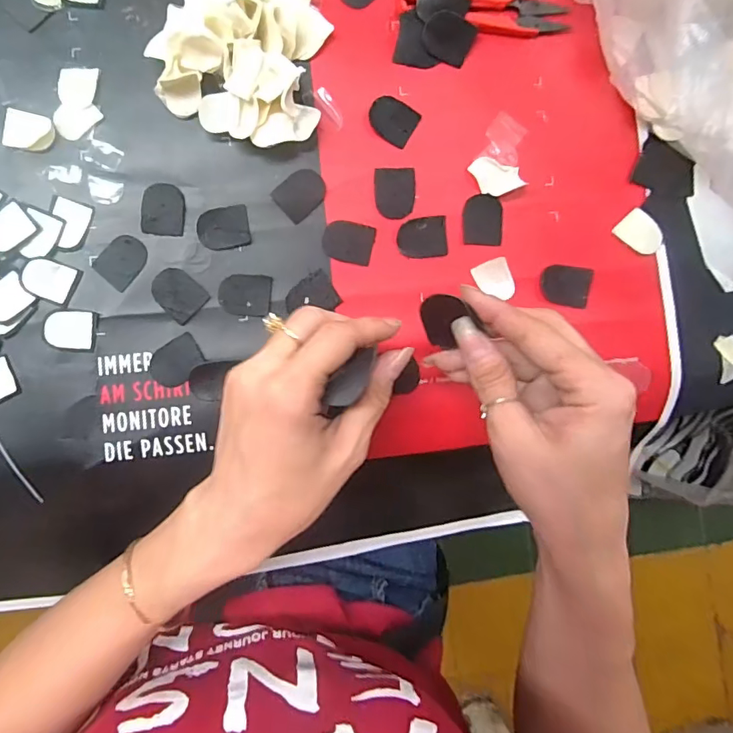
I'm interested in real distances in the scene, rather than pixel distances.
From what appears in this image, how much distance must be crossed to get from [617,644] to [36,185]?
1.358 feet

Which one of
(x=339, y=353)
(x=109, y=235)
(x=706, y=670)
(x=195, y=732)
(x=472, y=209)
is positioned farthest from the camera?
(x=706, y=670)

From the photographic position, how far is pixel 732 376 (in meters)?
0.384

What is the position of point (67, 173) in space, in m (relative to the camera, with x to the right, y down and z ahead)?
(-0.195, -0.126, 0.270)

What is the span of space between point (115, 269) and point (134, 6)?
0.179 metres

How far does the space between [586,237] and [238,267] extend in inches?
9.46

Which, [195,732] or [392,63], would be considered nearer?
[195,732]

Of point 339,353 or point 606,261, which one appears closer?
point 339,353

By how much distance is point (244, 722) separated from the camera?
0.260 meters

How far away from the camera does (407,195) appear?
1.049 ft

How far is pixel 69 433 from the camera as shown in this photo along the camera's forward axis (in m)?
0.298

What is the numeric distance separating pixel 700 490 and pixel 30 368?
962 mm

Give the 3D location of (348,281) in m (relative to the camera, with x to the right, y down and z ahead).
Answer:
(-0.014, -0.061, 0.320)

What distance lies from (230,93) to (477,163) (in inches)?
6.79

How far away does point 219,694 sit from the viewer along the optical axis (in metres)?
0.275

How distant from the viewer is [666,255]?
0.358 meters

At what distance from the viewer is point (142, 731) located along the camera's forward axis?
246 millimetres

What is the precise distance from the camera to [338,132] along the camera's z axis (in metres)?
0.303

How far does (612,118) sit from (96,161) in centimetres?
35.6

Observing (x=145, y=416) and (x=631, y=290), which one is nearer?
(x=145, y=416)

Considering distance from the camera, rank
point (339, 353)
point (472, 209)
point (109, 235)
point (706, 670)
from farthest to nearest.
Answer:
1. point (706, 670)
2. point (472, 209)
3. point (109, 235)
4. point (339, 353)

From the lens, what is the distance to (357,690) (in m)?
0.272

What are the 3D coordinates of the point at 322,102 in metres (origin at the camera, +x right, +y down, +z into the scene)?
(-0.030, -0.179, 0.297)
